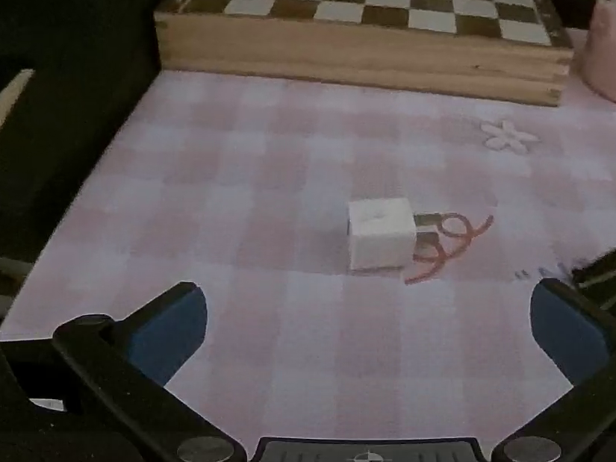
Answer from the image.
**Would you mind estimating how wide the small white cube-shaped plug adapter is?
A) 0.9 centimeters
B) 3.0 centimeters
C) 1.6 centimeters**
B

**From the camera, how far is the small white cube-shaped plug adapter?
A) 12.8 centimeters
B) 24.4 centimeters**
B

